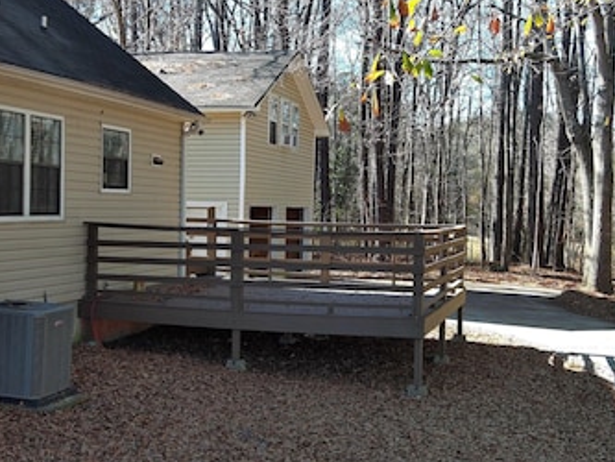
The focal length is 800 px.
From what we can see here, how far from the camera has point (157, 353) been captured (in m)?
9.56

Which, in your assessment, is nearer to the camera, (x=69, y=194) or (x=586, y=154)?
(x=69, y=194)

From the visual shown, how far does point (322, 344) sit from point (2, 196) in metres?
4.56

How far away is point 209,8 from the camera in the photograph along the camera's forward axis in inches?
1053

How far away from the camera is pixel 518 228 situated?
28.9 m

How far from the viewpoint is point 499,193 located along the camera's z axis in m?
26.6

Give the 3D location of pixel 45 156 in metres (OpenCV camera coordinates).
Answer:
(-2.96, -0.84, 8.90)

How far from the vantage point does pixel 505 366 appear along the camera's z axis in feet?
34.9

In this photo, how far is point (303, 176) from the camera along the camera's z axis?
19879 millimetres

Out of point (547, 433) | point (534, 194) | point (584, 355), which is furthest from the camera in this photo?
point (534, 194)

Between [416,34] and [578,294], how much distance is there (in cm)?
1451

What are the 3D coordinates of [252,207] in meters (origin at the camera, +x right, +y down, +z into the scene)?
(-1.19, -0.49, 16.99)

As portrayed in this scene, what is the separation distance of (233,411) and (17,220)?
3164 millimetres

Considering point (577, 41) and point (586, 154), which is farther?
point (577, 41)

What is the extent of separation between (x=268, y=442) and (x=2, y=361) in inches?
96.0

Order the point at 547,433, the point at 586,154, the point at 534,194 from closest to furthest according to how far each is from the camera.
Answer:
the point at 547,433 < the point at 586,154 < the point at 534,194

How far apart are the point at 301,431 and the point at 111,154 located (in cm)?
502

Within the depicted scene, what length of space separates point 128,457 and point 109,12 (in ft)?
71.1

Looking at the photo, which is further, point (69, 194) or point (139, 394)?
point (69, 194)

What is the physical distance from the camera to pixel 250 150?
1634 cm

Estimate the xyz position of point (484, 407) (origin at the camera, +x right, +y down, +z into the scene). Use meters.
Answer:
(1.86, 1.86, 8.43)

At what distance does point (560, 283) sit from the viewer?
22.2 metres

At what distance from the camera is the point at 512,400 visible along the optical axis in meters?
8.84
